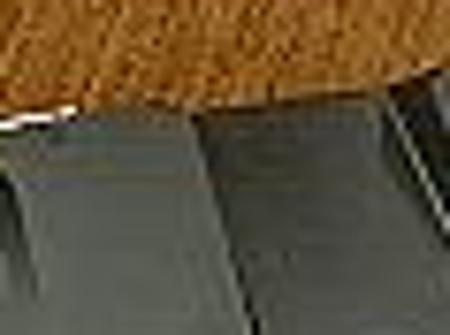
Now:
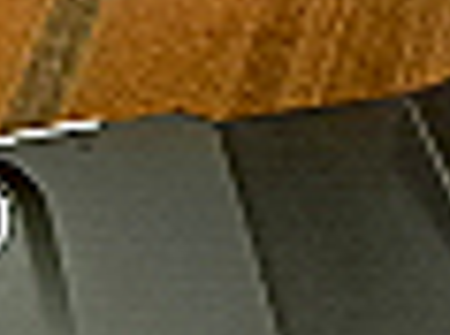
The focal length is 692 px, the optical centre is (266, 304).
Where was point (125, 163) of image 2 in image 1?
[98, 155]
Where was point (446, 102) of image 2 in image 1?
[423, 96]
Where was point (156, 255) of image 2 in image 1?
[129, 247]
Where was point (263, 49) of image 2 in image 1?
[242, 41]
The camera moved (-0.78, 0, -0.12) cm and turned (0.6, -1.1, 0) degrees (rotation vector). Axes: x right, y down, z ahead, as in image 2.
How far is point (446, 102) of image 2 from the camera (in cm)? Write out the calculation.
Same point in image 1: (423, 96)
Lens distortion: small
Without the rotation = (423, 96) rotated by (-0.6, 1.1, 0) degrees = (437, 103)
Shift in x = 437 - 446 = -9 px, too small to triangulate
Depth ≈ 53.7 cm
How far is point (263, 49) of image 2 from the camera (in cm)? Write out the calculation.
Same point in image 1: (242, 41)
Lens distortion: small
Without the rotation = (242, 41) rotated by (-0.6, 1.1, 0) degrees = (255, 49)
Shift in x = 255 - 263 = -8 px, too small to triangulate
Depth ≈ 77.1 cm
